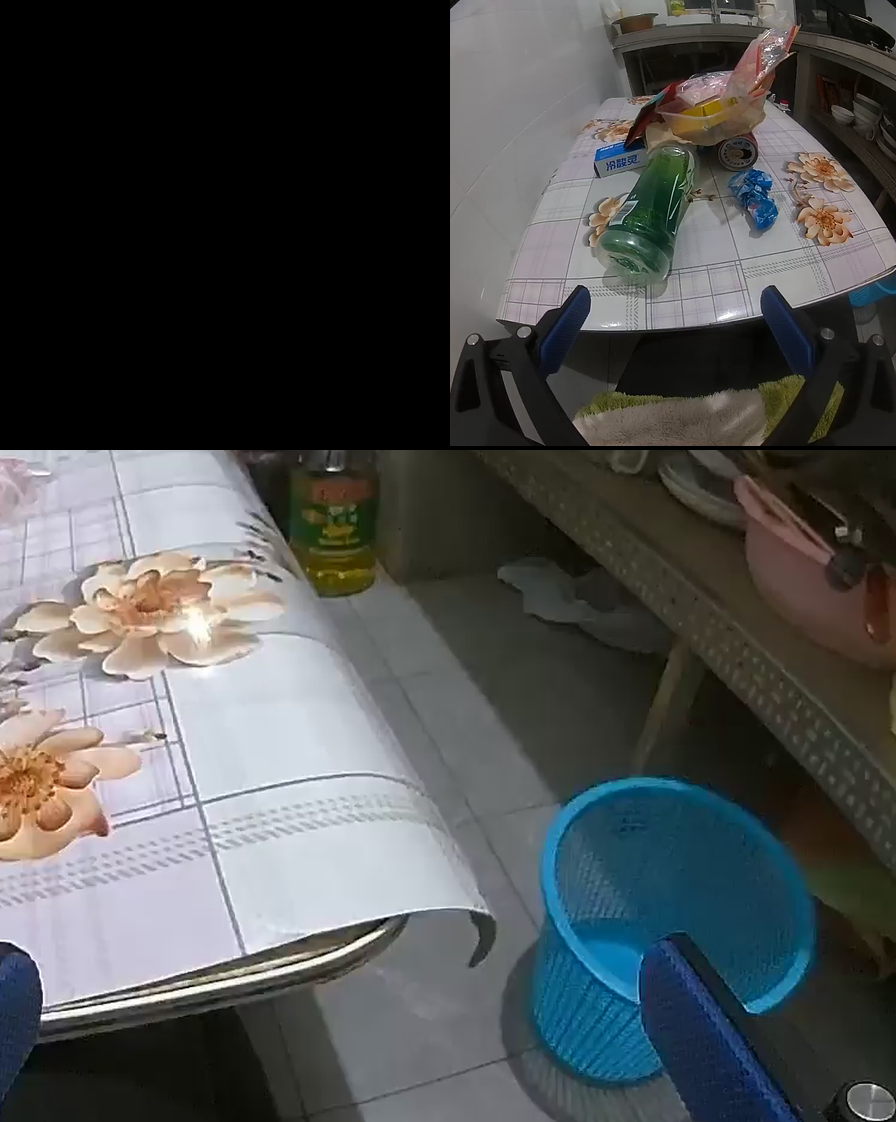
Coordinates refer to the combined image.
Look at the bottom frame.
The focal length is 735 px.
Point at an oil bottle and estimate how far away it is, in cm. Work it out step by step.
Pixel: (335, 501)
Opposite edges: (289, 492), (377, 493)
Span in the image = √((377 - 289)² + (493 - 492)²) = 88 px
Actual span ≈ 14.6 cm
Depth = focal length · actual span / span in the image = 735 · 14.6 / 88 = 121.9 cm
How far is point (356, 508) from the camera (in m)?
1.167
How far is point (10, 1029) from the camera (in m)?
0.094
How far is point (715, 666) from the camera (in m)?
0.610
